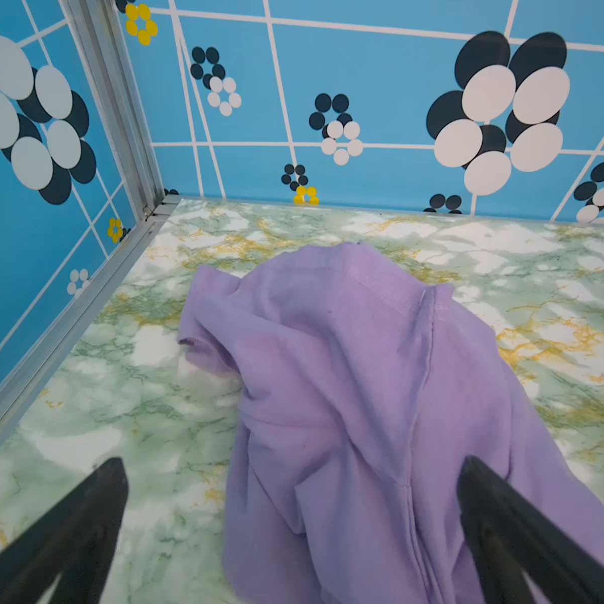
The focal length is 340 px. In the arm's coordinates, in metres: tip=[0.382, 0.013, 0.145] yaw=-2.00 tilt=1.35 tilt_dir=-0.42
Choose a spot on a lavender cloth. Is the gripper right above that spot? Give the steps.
Lavender cloth: at (381, 391)
Going straight down, the gripper lands at: (289, 595)
Gap right in the image ≈ 0.053 m
Gap up in the image ≈ 0.069 m
Image right, in the arm's axes = (cos(yaw), sin(yaw)) = (cos(-2.00), sin(-2.00)) = (-0.416, -0.909)
Image up, in the arm's axes = (-sin(yaw), cos(yaw)) = (0.909, -0.416)
Move = gap right × image right + gap up × image up = 0.053 × (-0.416, -0.909) + 0.069 × (0.909, -0.416) = (0.041, -0.077) m
Target = tip + move = (0.382, 0.013) + (0.041, -0.077) = (0.423, -0.064) m
Distance to move = √(0.041² + (-0.077)²) = 0.087 m
Lined up (within 0.02 m)? 0.087 ≥ 0.02, so no
